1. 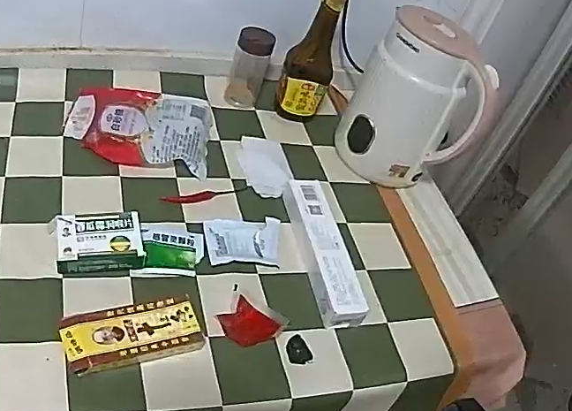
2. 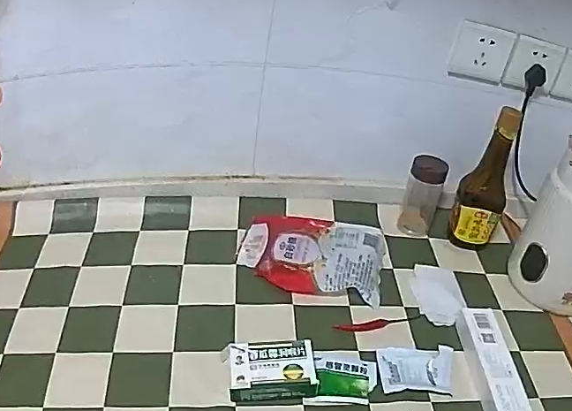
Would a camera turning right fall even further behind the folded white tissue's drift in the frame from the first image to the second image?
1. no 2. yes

1. no

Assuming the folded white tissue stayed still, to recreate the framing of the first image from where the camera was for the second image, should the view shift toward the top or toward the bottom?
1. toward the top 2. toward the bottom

2. toward the bottom

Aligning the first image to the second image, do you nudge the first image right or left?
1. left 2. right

2. right

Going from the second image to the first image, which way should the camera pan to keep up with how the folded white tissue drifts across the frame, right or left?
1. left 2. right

1. left

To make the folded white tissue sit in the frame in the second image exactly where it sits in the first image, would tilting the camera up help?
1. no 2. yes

1. no

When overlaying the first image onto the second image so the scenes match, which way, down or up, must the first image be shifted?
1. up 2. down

2. down

